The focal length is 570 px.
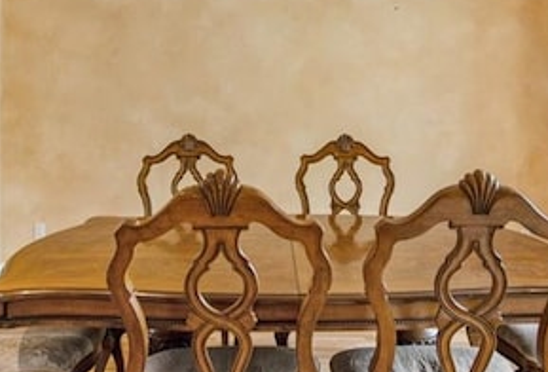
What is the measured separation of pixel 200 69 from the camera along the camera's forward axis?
161 inches

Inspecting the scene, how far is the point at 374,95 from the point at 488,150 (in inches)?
37.0

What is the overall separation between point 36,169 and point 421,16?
3046 millimetres

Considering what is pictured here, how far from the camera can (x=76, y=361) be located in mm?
1995

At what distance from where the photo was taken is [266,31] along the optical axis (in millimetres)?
4048

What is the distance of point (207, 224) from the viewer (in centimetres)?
135

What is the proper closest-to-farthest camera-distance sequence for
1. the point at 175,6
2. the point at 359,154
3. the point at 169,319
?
the point at 169,319 < the point at 359,154 < the point at 175,6

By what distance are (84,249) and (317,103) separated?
240 cm

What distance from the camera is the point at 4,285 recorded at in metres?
1.72

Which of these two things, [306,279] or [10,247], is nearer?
[306,279]

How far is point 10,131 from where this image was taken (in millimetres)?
4129

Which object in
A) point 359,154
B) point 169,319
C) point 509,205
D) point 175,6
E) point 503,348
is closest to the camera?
point 509,205

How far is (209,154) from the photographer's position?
2.91 m

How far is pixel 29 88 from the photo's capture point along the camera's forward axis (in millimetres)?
4085

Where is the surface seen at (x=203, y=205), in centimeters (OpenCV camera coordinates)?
(-16, 4, 135)

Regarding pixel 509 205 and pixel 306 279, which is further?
pixel 306 279

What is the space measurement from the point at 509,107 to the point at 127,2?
9.57ft

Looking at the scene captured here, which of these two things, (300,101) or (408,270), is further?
(300,101)

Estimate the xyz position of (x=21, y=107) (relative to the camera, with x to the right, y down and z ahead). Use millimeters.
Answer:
(-1845, -589, 4104)

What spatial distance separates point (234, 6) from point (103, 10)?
3.15 ft

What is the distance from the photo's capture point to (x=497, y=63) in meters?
4.11

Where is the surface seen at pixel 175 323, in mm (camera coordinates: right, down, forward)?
(-280, 380, 1679)

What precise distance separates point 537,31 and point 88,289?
3.74 metres
